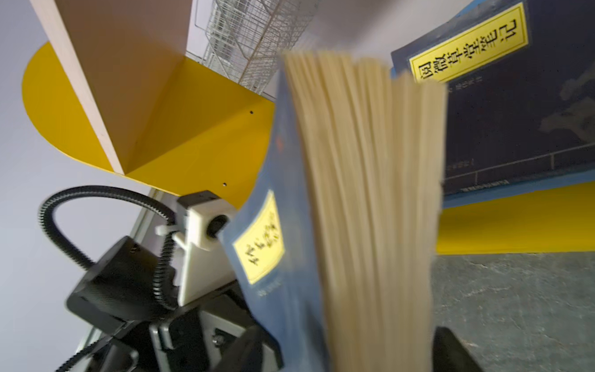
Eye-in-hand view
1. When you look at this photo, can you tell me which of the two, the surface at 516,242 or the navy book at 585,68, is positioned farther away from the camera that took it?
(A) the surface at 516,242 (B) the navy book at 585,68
A
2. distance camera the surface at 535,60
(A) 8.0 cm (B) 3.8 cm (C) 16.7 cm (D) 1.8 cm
C
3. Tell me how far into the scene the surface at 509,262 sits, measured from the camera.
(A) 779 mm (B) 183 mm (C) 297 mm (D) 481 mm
C
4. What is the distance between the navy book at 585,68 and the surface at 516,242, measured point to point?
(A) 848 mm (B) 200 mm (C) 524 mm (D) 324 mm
B
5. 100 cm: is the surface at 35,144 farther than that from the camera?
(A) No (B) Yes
A
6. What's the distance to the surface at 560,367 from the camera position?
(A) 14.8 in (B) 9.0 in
B
